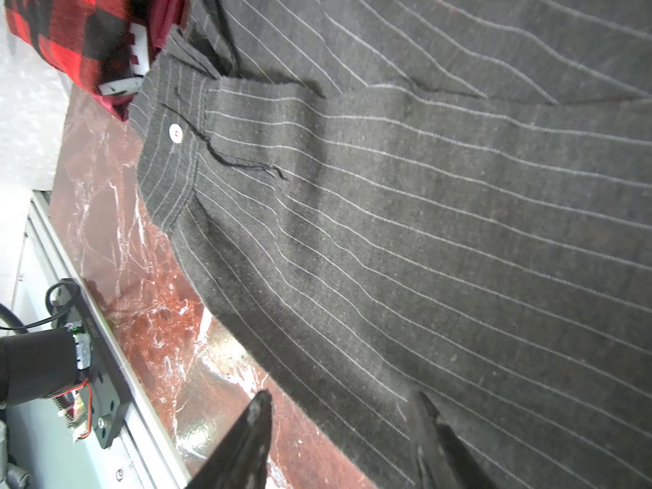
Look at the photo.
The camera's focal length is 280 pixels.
Sideways bump of the white button @ (176, 133) with the gripper: leading edge is left or right, camera view?
=> left
On which side of the white button @ (176, 133), left or right as the camera sees it, should a brace go so it doesn't tip when the gripper pulls it sideways?
=> right
If the image were flipped top to bottom before planning, on which side, right or left, would the pinstripe cloth @ (442, 206) appear?
=> right
